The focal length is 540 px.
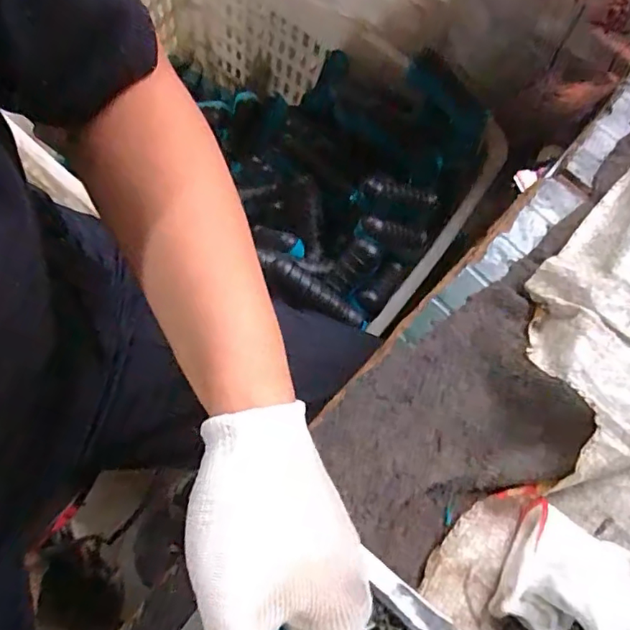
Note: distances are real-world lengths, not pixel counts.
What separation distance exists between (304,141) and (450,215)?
8.52 inches

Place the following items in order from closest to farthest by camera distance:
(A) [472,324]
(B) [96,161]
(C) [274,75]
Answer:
(B) [96,161]
(A) [472,324]
(C) [274,75]

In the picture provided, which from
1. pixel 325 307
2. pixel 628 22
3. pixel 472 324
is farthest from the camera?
pixel 628 22

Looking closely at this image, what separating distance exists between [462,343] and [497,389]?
0.119 feet

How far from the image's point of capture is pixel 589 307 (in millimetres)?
338

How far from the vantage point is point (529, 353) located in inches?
13.39

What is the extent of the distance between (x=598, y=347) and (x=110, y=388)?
0.349 m

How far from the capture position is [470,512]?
0.323m

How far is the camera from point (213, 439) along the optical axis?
213mm

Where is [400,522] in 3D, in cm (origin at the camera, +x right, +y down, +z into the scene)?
(4.9, 12.0, 31.9)

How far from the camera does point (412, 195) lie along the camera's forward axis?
0.627 metres

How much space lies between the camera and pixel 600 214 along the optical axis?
396mm

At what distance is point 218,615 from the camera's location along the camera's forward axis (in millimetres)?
194

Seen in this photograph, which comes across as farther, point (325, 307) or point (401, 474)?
point (325, 307)

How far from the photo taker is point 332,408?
0.333 metres

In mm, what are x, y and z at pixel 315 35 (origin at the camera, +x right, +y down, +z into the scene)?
(-1, -422, 804)

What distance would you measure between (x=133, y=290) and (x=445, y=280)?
0.730 ft

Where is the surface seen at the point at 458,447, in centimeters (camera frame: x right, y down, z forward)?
(8.7, 8.0, 33.2)

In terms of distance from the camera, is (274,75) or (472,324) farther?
(274,75)

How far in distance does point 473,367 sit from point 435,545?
0.353ft

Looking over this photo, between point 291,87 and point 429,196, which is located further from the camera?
point 291,87

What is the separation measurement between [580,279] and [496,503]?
0.489 feet

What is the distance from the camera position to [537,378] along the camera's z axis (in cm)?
33.0
